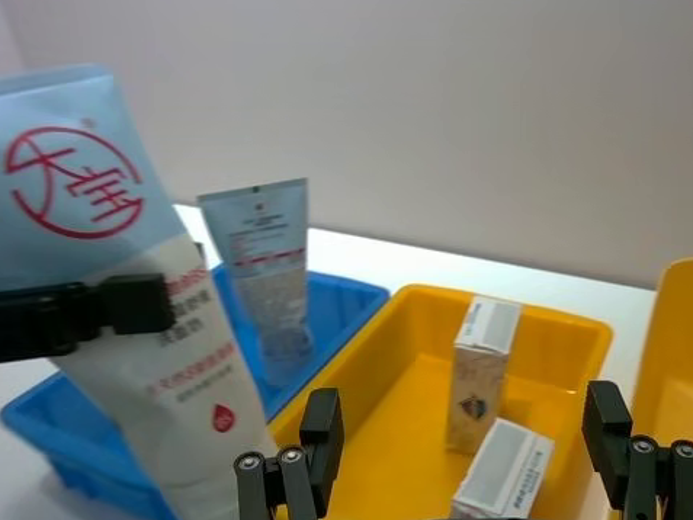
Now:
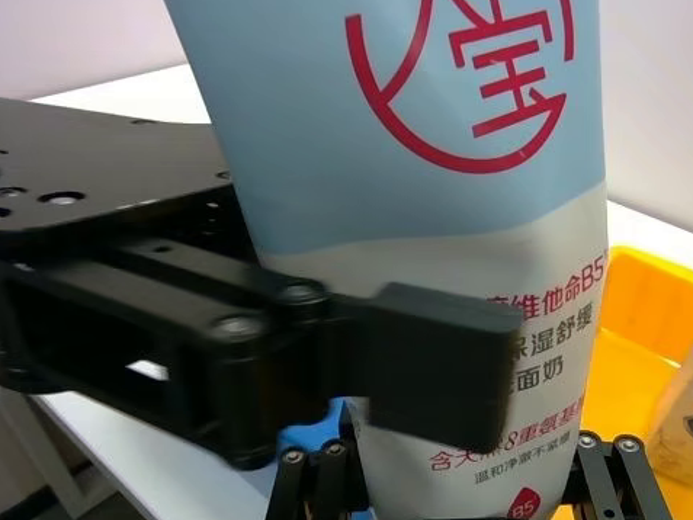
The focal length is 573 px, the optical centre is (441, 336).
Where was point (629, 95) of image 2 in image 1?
[417, 162]
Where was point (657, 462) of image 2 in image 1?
[457, 444]
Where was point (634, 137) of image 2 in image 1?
[430, 193]
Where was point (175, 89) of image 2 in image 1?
hidden
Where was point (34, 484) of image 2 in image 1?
out of view
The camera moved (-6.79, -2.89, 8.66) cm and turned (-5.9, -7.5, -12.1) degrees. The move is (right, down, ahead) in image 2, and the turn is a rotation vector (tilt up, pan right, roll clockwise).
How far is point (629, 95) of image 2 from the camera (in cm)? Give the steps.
Same point in image 1: (417, 162)
Lens distortion: small
Without the rotation = (417, 162) rotated by (5.9, 7.5, 12.1) degrees = (537, 101)
Disparity in x = 537 − 629 = -92 px
Pixels from centre = 537 − 441 = 96 px
Depth = (focal length × move right − pixels from centre × move ahead) / disparity = (573 × (-6.79) − 96 × 8.66) / (-92) = (-3890.67 − 831.36) / (-92) = -4722.03 / (-92) = 51.3 cm
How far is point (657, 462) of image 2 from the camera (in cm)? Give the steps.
Same point in image 1: (457, 444)
Lens distortion: small
Without the rotation = (457, 444) rotated by (5.9, 7.5, 12.1) degrees = (515, 394)
Disparity in x = 515 − 657 = -142 px
Pixels from centre = 515 − 441 = 74 px
Depth = (focal length × move right − pixels from centre × move ahead) / disparity = (573 × (-6.79) − 74 × 8.66) / (-142) = (-3890.67 − 640.84) / (-142) = -4531.51 / (-142) = 31.9 cm
